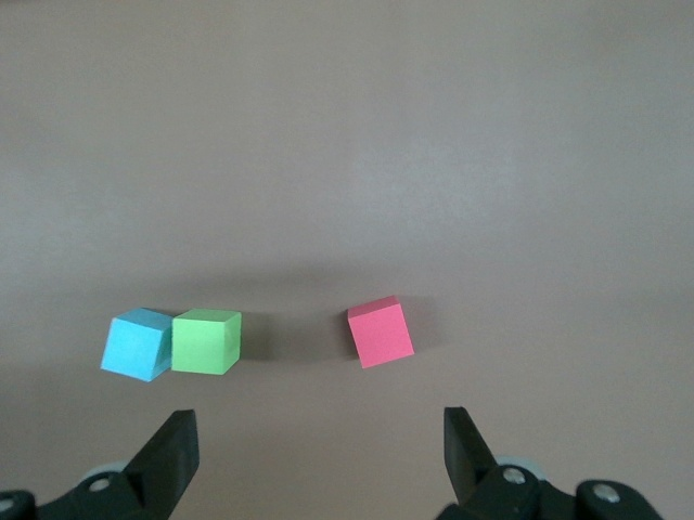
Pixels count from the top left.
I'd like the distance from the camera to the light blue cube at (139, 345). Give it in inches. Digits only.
18.4

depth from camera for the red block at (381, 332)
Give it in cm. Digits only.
46.3

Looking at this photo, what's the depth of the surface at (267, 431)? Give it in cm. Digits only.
53.4

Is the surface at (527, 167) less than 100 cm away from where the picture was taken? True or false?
True

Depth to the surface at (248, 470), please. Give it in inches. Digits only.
21.2

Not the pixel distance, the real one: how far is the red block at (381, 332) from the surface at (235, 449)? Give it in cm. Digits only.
25.5

